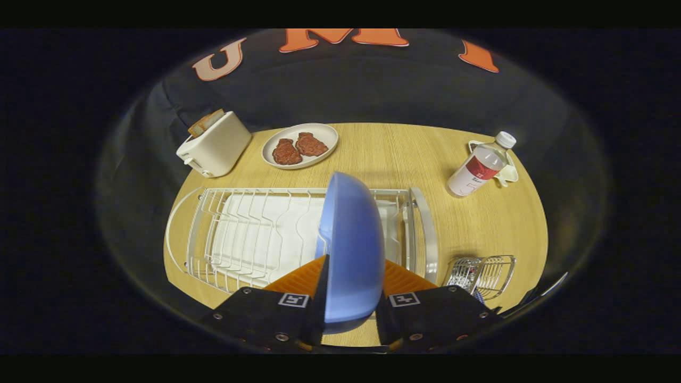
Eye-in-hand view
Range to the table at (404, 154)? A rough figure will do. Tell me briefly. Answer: About 37 centimetres from the camera.
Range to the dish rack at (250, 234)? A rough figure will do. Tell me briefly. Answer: About 31 centimetres from the camera.
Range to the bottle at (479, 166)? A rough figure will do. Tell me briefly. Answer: About 21 centimetres from the camera.
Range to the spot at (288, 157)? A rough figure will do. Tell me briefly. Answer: About 37 centimetres from the camera.
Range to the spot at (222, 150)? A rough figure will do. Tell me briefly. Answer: About 35 centimetres from the camera.
